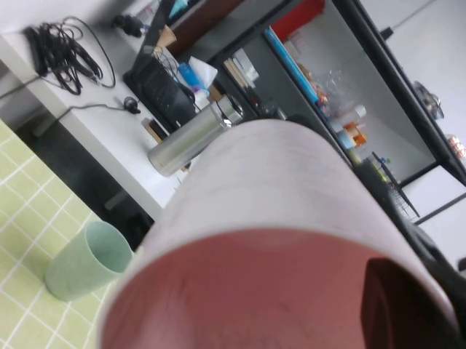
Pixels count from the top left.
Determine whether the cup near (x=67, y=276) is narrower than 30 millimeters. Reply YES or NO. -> NO
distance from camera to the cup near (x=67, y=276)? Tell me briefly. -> 548 millimeters, roughly.
